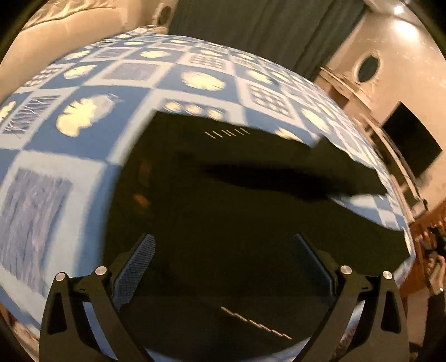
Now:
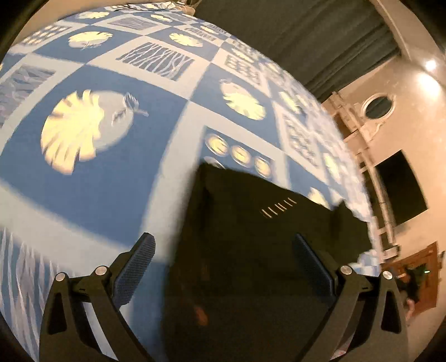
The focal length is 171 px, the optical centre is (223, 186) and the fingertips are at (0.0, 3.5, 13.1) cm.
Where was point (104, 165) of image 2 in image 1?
[97, 128]
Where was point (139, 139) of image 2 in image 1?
[118, 112]
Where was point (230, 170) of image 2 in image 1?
[179, 114]
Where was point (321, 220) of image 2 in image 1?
[282, 146]
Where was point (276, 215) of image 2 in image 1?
[220, 137]
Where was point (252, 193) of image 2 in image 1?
[195, 124]
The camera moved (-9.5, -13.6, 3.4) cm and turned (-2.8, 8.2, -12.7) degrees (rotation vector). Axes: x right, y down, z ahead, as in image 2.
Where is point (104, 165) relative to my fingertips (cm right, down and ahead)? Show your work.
In image 1: (97, 128)
Lens distortion: too large to triangulate
Estimated depth ≈ 14.4 cm
Right of the camera ≈ -12.2 cm
Down from the camera ≈ -2.2 cm
Offset = (right, down, depth) − fingertips = (-12.2, -2.2, 14.4) − (0.0, 3.5, 13.1) = (-12.2, -5.7, 1.3) cm
Between the fingers? no
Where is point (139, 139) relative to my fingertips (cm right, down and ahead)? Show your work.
In image 1: (118, 112)
Lens distortion: too large to triangulate
Estimated depth ≈ 17.9 cm
Right of the camera ≈ -9.9 cm
Down from the camera ≈ -5.5 cm
Offset = (right, down, depth) − fingertips = (-9.9, -5.5, 17.9) − (0.0, 3.5, 13.1) = (-9.9, -9.0, 4.8) cm
Between the fingers? no
